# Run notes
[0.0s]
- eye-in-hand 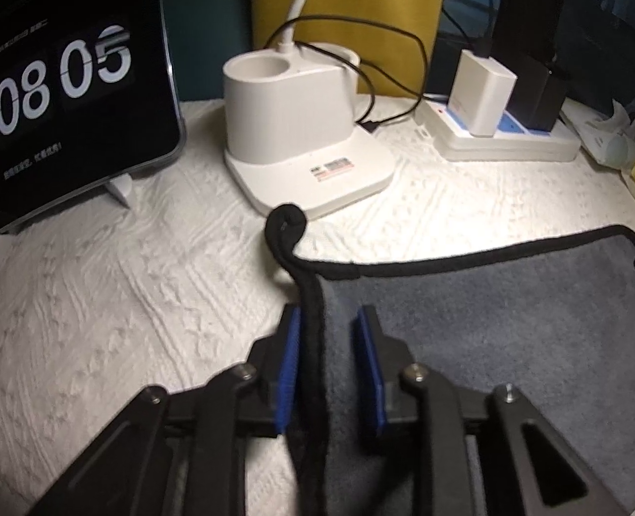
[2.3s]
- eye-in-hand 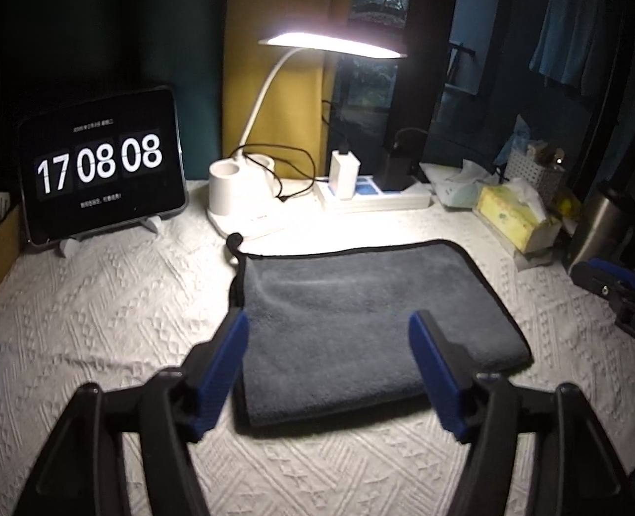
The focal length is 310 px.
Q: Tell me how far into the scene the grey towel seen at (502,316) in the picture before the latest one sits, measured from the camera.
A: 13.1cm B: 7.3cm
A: A
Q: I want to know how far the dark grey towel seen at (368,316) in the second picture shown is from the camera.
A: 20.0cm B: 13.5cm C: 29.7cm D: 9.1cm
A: C
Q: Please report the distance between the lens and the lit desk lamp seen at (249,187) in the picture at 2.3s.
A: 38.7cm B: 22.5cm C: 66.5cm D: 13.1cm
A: A
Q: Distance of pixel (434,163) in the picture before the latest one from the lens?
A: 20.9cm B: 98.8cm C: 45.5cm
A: A
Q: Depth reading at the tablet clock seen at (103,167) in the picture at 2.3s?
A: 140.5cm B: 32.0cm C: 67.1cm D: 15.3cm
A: B
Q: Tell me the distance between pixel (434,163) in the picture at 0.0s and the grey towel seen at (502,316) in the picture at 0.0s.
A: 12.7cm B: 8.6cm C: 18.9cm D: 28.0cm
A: A
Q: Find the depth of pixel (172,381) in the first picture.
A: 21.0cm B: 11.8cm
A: B
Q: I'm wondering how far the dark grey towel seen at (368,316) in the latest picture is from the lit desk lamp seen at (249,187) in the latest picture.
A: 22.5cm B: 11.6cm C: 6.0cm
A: A
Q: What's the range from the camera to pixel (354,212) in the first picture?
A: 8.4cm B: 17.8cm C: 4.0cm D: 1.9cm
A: B
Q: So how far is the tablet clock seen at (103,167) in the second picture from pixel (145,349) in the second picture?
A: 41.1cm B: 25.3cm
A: B
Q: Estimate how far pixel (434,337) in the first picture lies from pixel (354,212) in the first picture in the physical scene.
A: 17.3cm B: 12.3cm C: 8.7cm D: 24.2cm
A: C
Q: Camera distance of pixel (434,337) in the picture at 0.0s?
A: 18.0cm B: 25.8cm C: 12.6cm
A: C
